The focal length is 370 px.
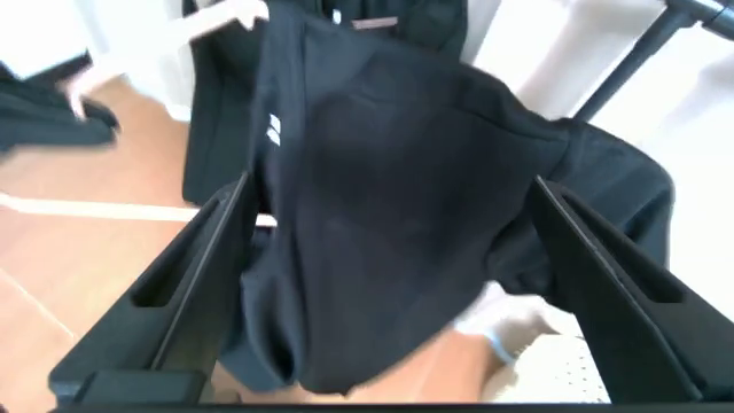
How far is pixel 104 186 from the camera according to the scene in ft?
4.573

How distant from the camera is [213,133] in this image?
66.1cm

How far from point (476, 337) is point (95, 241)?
1.399 metres

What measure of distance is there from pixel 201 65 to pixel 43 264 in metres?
1.081

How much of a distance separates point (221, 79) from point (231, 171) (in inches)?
6.82

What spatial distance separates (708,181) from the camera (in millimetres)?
595

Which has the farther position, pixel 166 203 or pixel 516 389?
pixel 166 203

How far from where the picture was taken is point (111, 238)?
130.5 centimetres

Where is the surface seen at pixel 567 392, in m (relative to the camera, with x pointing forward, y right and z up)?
(1.209, 0.668, -0.620)

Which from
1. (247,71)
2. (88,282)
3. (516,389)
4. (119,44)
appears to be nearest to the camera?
(247,71)

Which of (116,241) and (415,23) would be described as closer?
(415,23)

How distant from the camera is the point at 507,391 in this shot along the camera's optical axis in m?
1.038

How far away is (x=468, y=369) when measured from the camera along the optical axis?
50.58 inches

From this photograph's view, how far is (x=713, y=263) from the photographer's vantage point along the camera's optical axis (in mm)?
680

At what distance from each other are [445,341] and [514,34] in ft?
3.364

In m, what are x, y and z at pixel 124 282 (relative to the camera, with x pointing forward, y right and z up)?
(1.235, -0.803, -0.263)

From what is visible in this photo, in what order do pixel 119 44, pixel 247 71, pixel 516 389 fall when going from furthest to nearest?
pixel 119 44
pixel 516 389
pixel 247 71

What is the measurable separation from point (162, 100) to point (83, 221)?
0.609m

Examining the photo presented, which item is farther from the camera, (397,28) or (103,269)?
(103,269)

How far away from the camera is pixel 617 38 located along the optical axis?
1.801 ft

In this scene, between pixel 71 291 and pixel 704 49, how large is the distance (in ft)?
5.429

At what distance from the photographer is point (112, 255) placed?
127.5 cm

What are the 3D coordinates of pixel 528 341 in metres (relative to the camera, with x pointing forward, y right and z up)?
(1.223, 0.543, -0.453)
